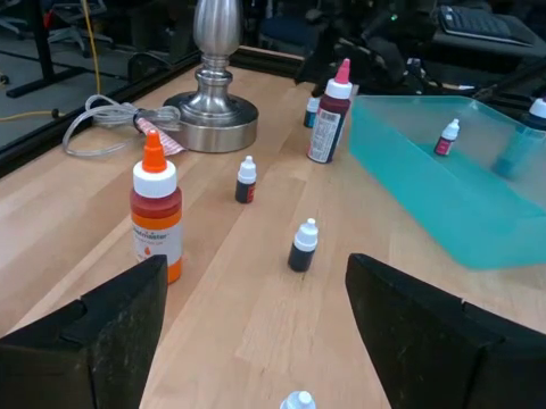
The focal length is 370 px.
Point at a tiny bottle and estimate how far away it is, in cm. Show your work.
Pixel: (248, 168)
Opposite edges: (243, 203), (249, 155)
Apparent size = sqrt((249 - 243)**2 + (203 - 155)**2) = 48 px
Actual size ~ 4.9 cm
Depth = focal length * actual size / apparent size = 370 * 4.9 / 48 = 37.8 cm
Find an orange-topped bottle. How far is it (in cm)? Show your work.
Pixel: (154, 192)
Opposite edges: (131, 206), (181, 206)
Apparent size = 181 - 131 = 50 px
Actual size ~ 3.3 cm
Depth = focal length * actual size / apparent size = 370 * 3.3 / 50 = 24.4 cm
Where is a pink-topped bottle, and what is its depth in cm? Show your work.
Pixel: (333, 107)
Opposite edges: (319, 161), (347, 59)
Apparent size = sqrt((347 - 319)**2 + (161 - 59)**2) = 106 px
Actual size ~ 11.9 cm
Depth = focal length * actual size / apparent size = 370 * 11.9 / 106 = 41.5 cm
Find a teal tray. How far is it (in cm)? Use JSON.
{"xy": [505, 222], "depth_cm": 28.8}
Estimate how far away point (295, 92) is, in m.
0.665
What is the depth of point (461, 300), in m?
0.075
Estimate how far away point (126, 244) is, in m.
0.316
